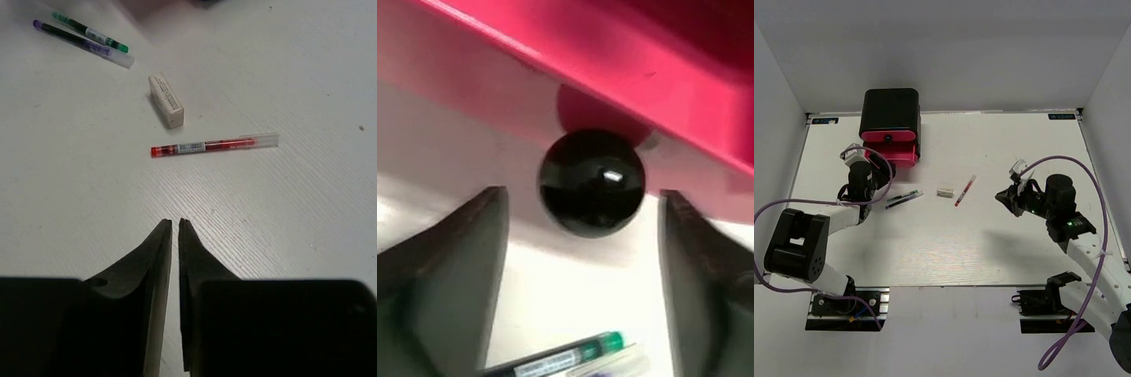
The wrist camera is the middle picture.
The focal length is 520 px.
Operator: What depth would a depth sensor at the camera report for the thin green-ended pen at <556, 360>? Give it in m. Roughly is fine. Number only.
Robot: 0.23
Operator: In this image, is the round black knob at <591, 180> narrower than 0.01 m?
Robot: No
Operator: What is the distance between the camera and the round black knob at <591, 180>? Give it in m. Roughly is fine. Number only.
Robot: 0.14
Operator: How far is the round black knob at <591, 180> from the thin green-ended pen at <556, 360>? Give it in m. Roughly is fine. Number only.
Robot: 0.13
